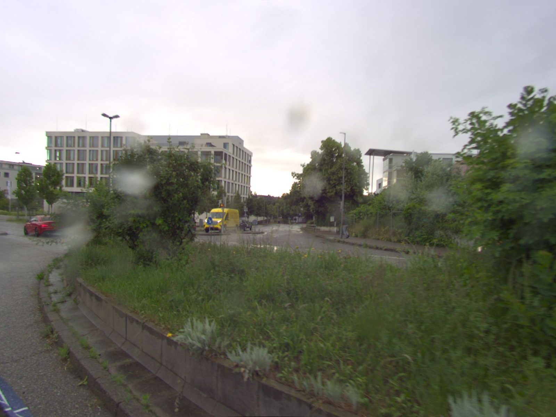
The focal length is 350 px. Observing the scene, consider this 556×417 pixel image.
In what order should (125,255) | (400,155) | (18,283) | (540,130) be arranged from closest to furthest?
(540,130)
(125,255)
(18,283)
(400,155)

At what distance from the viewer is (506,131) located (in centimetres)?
311

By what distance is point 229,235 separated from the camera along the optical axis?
23.0ft

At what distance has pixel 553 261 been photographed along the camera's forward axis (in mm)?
2496

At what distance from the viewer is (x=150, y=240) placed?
18.3ft

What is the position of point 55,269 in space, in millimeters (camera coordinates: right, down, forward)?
(-5556, 1476, 8505)

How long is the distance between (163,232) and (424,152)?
210 feet

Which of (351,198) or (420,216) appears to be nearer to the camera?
(420,216)

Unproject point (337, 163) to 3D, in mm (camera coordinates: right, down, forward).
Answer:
(7063, -5180, 41492)

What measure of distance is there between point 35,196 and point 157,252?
187 ft

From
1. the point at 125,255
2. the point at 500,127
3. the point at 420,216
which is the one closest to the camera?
the point at 500,127

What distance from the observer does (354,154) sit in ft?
134

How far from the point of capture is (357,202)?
40.7 metres

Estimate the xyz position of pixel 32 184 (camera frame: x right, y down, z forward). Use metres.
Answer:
(-36.72, -3.57, 50.70)

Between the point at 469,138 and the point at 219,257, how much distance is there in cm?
523

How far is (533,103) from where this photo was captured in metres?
3.07

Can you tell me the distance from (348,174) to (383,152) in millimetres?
36155

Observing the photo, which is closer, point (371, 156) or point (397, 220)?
point (397, 220)

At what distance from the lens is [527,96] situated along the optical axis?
3065mm

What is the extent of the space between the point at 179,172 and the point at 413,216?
15.4m

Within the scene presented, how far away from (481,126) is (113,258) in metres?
6.25

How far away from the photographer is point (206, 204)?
6.04 meters

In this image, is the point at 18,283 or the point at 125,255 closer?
the point at 125,255
